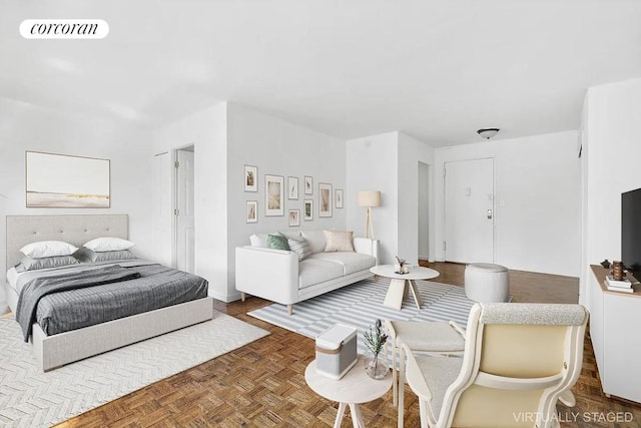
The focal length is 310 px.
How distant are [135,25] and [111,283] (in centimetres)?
219

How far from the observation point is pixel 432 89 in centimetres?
351

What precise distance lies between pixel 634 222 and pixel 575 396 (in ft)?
4.13

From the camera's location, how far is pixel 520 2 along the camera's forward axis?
2025mm

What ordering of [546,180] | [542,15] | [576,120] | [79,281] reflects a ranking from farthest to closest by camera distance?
1. [546,180]
2. [576,120]
3. [79,281]
4. [542,15]

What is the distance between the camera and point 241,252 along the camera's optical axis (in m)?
3.80

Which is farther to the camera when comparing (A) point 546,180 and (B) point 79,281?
(A) point 546,180

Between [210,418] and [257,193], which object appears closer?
[210,418]

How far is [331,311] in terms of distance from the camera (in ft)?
11.6

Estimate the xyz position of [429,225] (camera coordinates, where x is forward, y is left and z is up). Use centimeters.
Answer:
(691, -245, -25)

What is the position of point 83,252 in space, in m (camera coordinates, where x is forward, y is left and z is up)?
(4.16, 3.22, -0.52)

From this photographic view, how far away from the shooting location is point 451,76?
315 centimetres

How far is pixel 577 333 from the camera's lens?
3.35 ft

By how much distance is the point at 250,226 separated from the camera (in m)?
4.22

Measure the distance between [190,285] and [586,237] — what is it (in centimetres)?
435

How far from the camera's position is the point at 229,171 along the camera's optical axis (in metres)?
3.91

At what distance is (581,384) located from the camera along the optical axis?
6.90 feet

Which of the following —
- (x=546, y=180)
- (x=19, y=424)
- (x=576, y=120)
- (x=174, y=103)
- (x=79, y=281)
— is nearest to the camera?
(x=19, y=424)

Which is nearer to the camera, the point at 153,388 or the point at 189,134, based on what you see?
the point at 153,388

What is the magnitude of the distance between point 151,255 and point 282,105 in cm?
332

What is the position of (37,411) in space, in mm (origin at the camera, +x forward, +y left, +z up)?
(1811, 1673, -1167)

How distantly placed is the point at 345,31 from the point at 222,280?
124 inches

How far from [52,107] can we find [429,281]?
19.5ft
